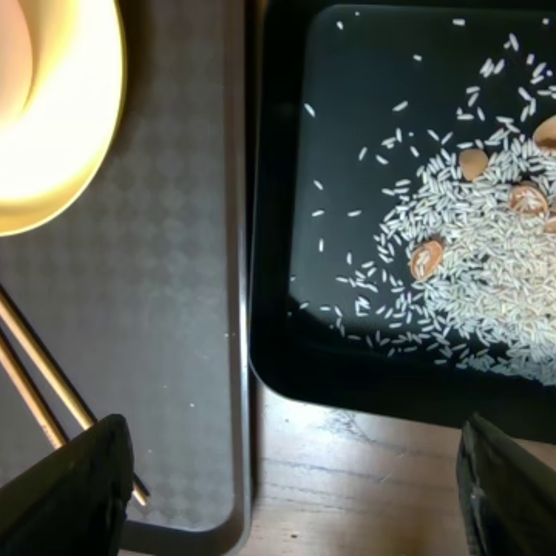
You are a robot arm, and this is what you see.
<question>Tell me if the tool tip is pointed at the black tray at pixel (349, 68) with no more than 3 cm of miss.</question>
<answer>No.</answer>
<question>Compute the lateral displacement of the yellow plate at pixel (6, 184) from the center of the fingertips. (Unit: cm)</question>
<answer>15.6 to the left</answer>
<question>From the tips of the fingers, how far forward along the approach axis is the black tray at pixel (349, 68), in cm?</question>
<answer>16.9</answer>
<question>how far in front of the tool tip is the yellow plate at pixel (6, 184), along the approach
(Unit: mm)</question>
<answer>196</answer>
